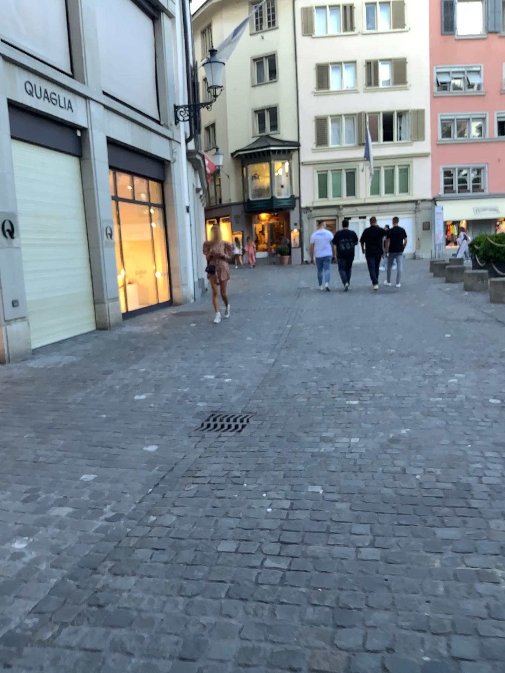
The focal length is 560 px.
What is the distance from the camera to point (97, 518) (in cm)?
277

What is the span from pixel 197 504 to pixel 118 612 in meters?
0.86

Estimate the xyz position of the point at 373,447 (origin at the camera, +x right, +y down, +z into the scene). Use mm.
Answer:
(751, 725, 3465)

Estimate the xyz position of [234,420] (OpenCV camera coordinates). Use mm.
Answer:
(-130, 690, 4242)

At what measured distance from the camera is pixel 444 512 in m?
2.56

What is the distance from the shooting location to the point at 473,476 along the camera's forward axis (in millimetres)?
2945

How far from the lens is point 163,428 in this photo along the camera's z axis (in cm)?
412

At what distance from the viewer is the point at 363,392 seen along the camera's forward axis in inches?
188

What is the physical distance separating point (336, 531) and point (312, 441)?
121 centimetres

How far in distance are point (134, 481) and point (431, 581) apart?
174 cm

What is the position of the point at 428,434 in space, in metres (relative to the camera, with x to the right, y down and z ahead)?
(1.15, 0.68, 3.64)

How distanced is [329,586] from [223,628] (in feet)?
1.39

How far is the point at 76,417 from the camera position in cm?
439

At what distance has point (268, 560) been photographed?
2.27 meters

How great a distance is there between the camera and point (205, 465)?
3377mm

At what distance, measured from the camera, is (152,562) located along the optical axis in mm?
2336

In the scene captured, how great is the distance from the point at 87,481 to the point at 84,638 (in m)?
1.38
